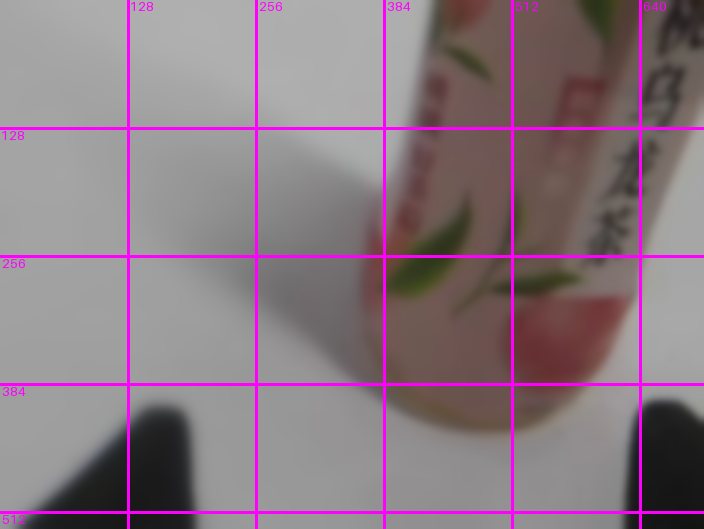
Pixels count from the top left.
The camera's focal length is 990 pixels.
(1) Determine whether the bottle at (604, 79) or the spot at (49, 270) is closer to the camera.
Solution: bottle at (604, 79)
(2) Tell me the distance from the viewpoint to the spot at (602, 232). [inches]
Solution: 7.6
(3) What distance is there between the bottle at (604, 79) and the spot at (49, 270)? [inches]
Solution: 5.7
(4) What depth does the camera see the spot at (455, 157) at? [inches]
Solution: 7.5
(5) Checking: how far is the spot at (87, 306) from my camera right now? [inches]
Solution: 9.4
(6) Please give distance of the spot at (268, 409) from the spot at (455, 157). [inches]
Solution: 2.8
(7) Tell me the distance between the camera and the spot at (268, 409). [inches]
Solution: 8.7
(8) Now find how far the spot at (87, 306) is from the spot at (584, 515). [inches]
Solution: 4.8
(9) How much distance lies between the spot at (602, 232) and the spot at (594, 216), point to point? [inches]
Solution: 0.2
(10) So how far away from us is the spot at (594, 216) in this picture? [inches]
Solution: 7.4
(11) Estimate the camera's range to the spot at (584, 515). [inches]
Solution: 8.2
